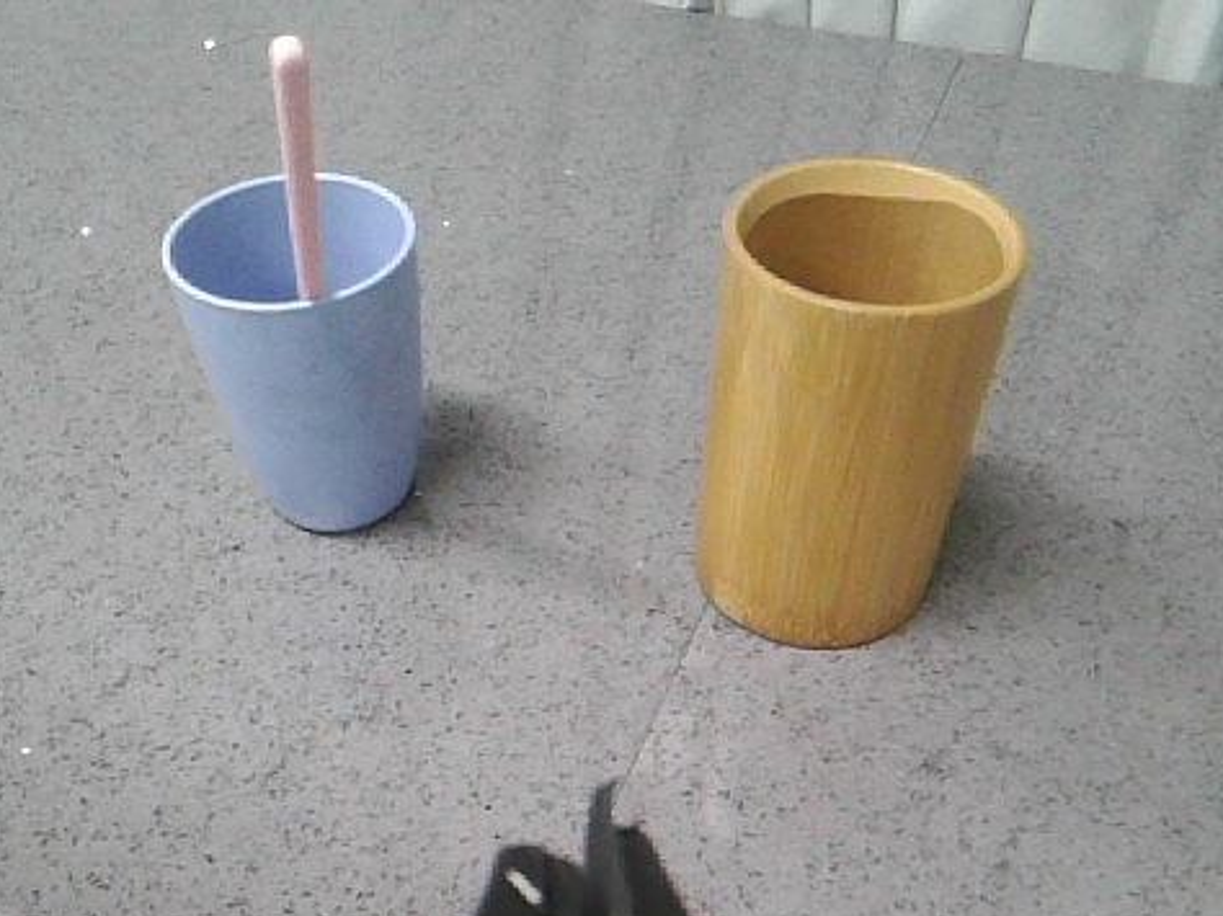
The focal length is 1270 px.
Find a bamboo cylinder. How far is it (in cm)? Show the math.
Pixel: (868, 269)
Edge pixels: (760, 629), (897, 164)
Apparent span = √((897 - 760)² + (629 - 164)²) = 485 px
True span ≈ 14.7 cm
Distance from the camera = focal length · true span / apparent span = 1270 · 14.7 / 485 = 38.5 cm
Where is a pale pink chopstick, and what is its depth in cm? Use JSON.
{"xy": [290, 65], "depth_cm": 27.9}
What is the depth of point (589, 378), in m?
0.520
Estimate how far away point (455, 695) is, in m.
0.408
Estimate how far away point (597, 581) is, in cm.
44.1
